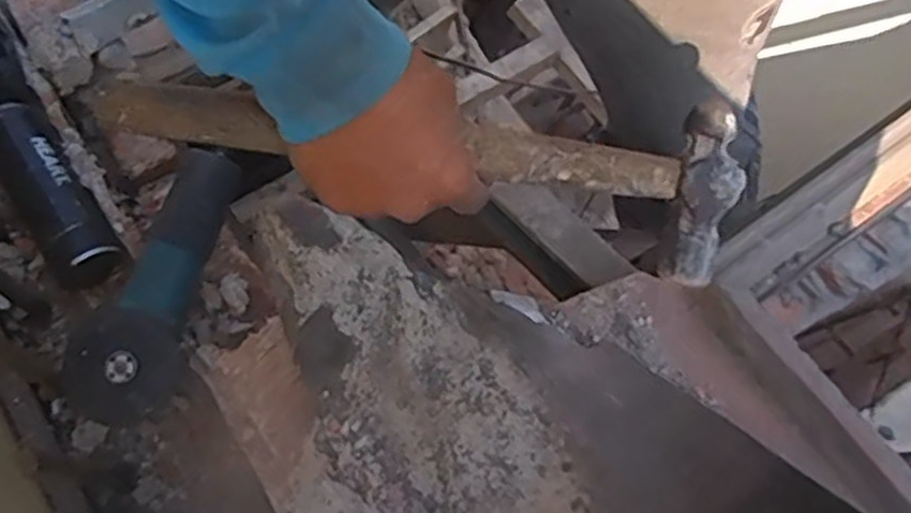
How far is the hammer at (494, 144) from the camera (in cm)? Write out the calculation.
Edges: (89, 110), (733, 136)
Actual span across the line of sight ≈ 34.1 cm
Apparent span = √((733 - 89)² + (136 - 110)²) = 645 px
Focal length ≈ 770 px
Depth = focal length · actual span / apparent span = 770 · 34.1 / 645 = 40.7 cm
